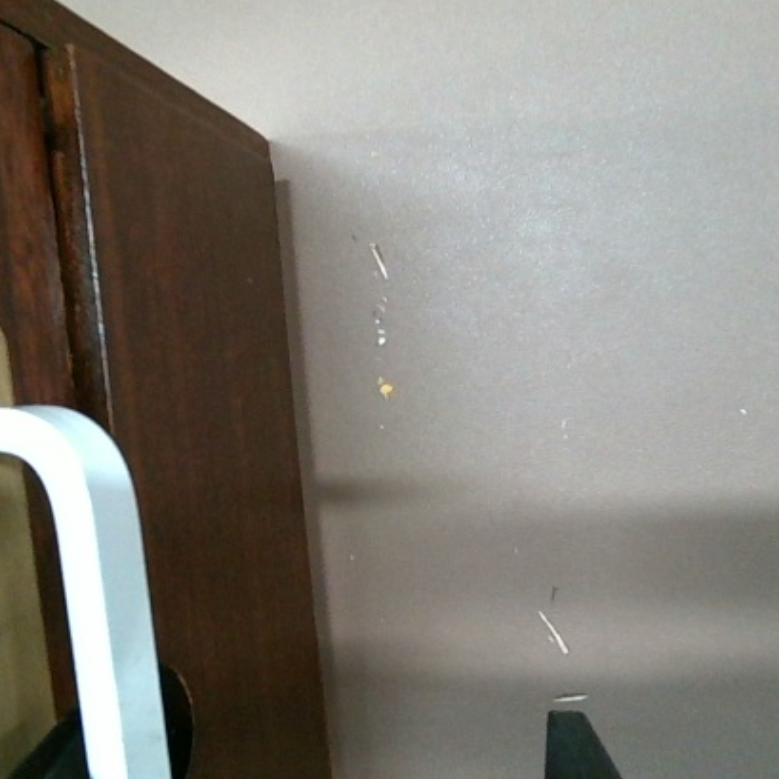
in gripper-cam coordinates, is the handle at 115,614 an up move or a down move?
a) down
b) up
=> b) up
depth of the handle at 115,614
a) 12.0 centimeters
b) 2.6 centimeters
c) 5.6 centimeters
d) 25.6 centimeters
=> a) 12.0 centimeters
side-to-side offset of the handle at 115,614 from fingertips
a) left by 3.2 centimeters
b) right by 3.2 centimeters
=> a) left by 3.2 centimeters
